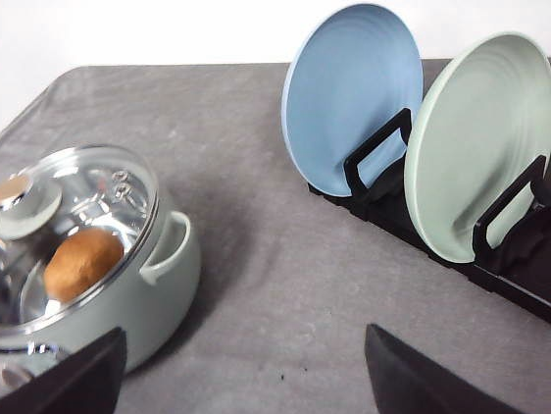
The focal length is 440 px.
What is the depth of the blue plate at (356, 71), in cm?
48.8
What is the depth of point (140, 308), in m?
0.419
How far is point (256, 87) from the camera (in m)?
0.767
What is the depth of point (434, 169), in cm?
38.6
